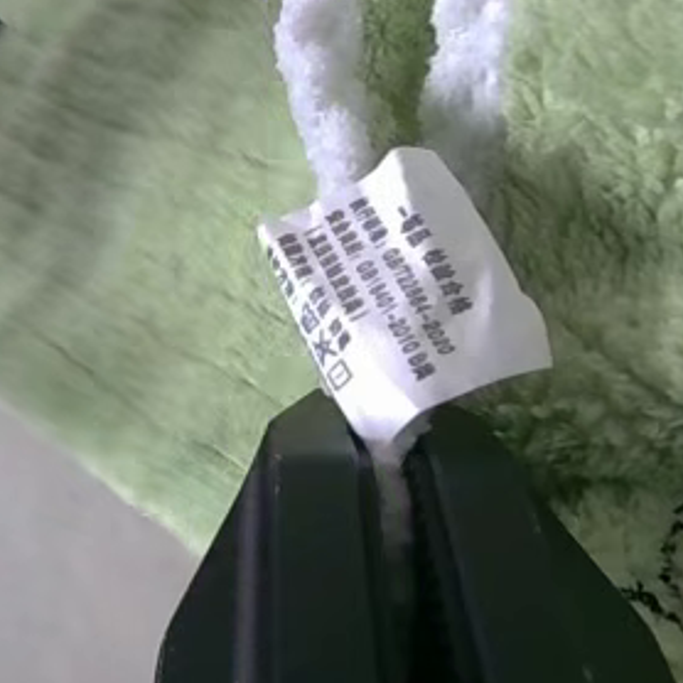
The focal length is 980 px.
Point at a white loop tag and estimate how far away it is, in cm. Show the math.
Location: (411, 315)
Edge pixels: (306, 341), (495, 246)
Size in pixels = √((495 − 306)² + (341 − 246)²) = 212 px
True size ≈ 1.8 cm
Distance = focal length × true size ÷ size in pixels = 980 × 1.8 ÷ 212 = 8.3 cm
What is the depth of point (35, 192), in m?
0.20
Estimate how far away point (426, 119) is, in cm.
9.5
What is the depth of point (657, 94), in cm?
8.5
